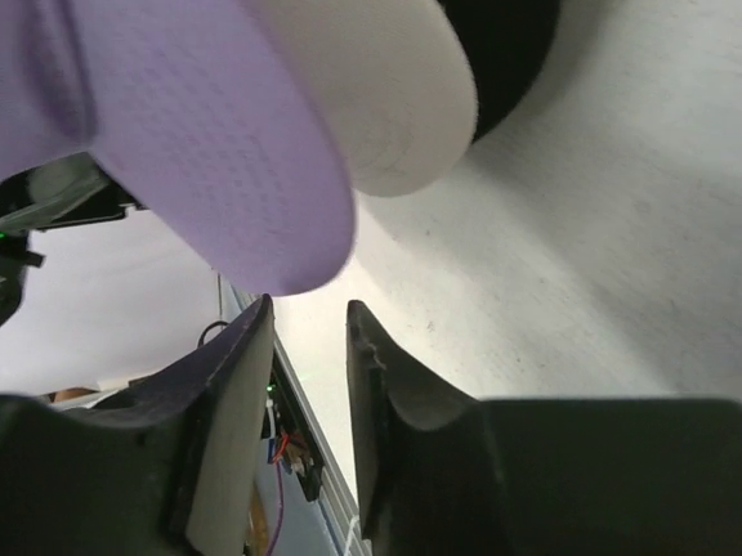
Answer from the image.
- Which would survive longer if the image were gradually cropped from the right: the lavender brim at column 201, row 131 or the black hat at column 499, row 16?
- the lavender brim
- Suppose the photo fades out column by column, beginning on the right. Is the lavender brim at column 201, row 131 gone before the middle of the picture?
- no
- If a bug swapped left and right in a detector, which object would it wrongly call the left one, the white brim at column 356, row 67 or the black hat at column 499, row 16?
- the black hat
